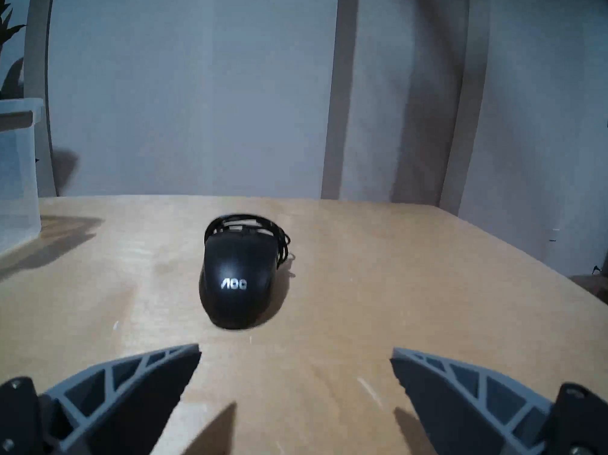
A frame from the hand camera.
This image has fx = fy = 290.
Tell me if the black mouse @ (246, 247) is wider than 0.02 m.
Yes.
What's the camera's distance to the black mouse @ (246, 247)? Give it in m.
0.219
